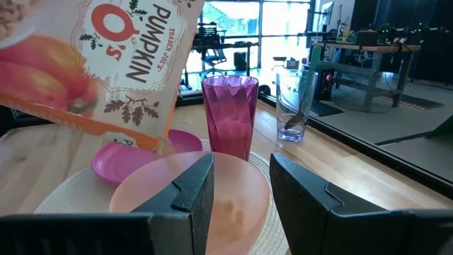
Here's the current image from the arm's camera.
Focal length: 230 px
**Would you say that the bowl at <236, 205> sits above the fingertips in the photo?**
nope

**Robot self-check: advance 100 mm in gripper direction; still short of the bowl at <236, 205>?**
yep

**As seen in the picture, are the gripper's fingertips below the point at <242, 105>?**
yep

